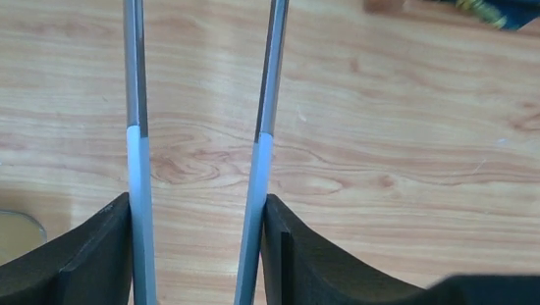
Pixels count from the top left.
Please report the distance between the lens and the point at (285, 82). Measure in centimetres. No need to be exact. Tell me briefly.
Seen from the camera, the point at (285, 82) lies at a depth of 27 cm.
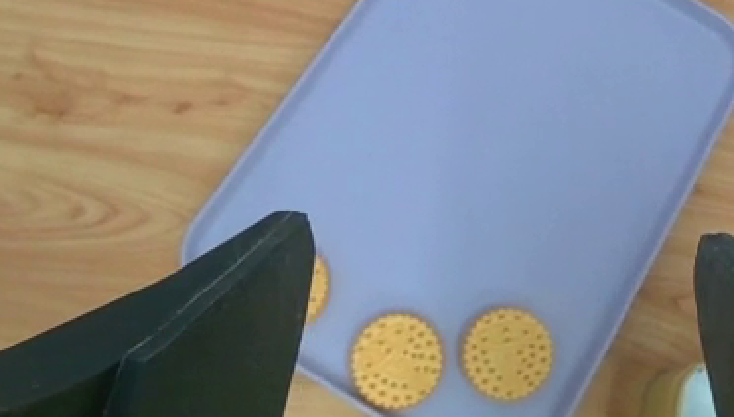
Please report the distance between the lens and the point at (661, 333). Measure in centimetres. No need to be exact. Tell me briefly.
Seen from the camera, the point at (661, 333) lies at a depth of 46 cm.
